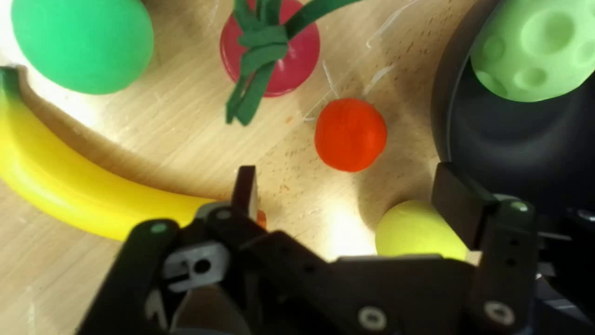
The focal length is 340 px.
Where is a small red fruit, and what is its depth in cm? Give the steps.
Pixel: (350, 135)
Edges: (342, 170), (359, 100)
Size in pixels = √((359 - 342)² + (170 - 100)²) = 72 px
True size ≈ 3.9 cm
Distance from the camera = focal length · true size / size in pixels = 340 · 3.9 / 72 = 18.4 cm
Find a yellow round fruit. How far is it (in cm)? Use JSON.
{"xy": [413, 232], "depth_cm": 21.9}
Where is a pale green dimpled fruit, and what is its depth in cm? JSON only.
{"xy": [539, 51], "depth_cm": 16.9}
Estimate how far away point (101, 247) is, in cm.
25.2
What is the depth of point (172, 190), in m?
0.240
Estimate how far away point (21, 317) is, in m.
0.269
